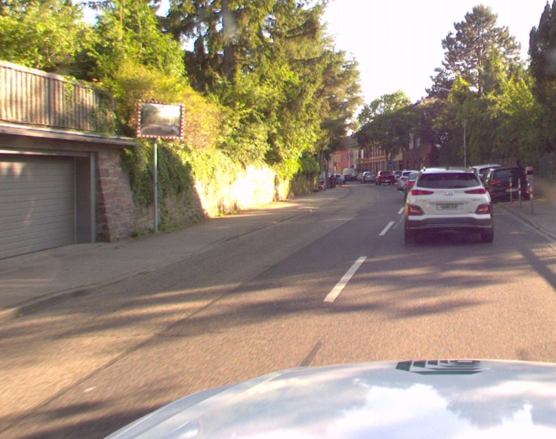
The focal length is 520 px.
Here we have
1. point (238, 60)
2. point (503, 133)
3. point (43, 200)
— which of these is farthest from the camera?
point (503, 133)

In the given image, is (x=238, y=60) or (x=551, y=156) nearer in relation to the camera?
(x=551, y=156)

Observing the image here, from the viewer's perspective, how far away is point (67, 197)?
13.1 m

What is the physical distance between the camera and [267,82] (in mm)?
24329

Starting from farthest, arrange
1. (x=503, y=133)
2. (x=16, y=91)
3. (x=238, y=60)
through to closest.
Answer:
(x=503, y=133) > (x=238, y=60) > (x=16, y=91)

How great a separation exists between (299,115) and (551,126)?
1103 centimetres

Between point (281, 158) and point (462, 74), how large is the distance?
24500 mm

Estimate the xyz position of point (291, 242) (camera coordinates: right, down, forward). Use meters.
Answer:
(0.38, 0.50, 11.89)

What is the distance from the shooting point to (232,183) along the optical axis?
21493 mm

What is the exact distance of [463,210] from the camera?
923 cm

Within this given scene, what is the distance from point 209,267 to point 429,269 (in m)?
3.96

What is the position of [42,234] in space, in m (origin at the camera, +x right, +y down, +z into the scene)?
(-4.48, 0.21, 12.40)

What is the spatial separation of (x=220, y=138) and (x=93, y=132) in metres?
7.91

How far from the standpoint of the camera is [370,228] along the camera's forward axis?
538 inches

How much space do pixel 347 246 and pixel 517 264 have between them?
381cm

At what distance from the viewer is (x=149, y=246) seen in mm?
12858

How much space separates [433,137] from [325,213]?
45.2 m

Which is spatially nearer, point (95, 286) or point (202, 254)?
point (95, 286)

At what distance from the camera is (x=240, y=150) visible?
22.4 meters

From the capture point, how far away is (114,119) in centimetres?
1418

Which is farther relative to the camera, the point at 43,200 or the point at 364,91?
the point at 364,91

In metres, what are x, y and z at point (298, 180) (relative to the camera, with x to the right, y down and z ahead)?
(1.44, -2.46, 33.78)

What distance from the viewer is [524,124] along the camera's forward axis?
24.3 metres
